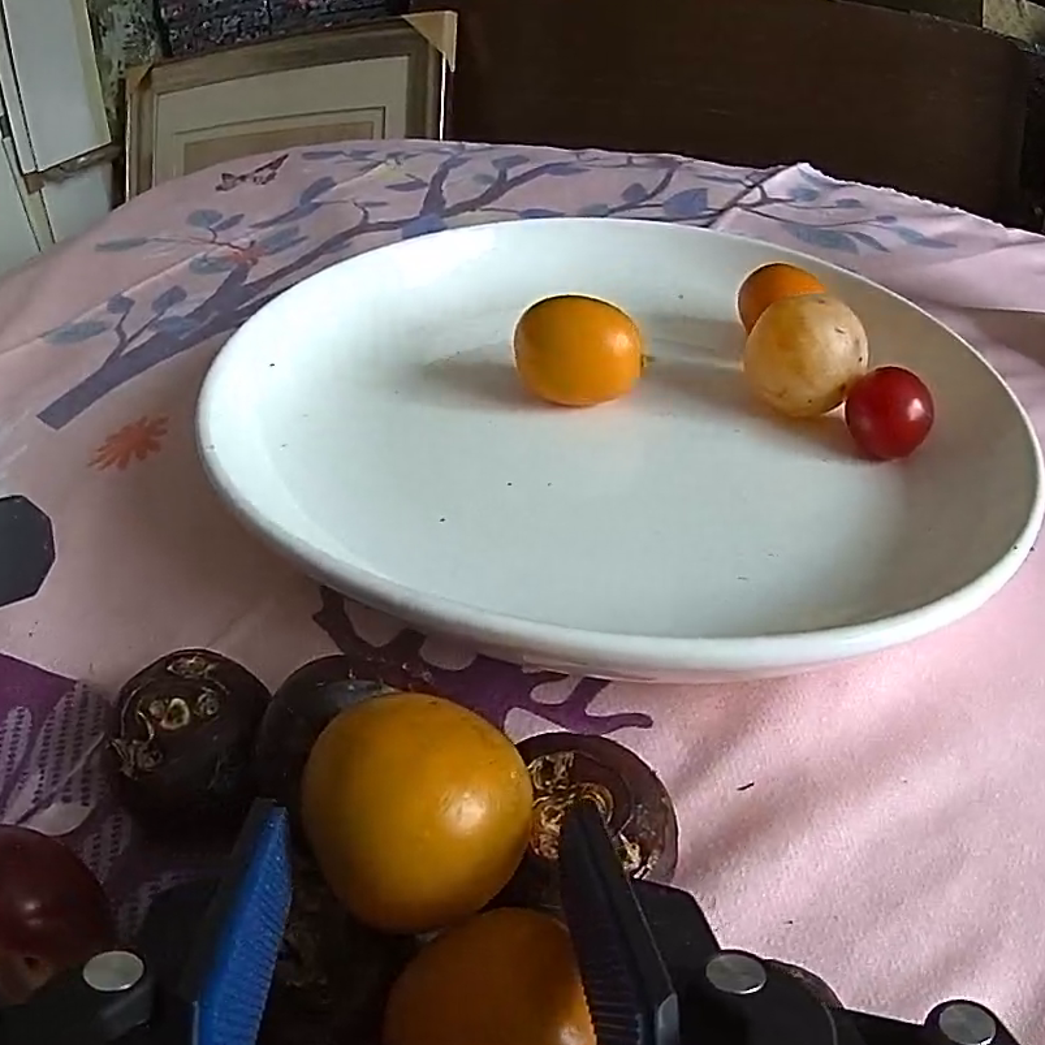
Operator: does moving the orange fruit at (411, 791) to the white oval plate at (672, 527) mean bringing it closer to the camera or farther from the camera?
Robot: farther
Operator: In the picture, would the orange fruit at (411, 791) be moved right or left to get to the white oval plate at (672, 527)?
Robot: right
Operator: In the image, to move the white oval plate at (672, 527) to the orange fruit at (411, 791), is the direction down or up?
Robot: down
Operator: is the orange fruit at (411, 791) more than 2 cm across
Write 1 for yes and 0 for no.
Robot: 1
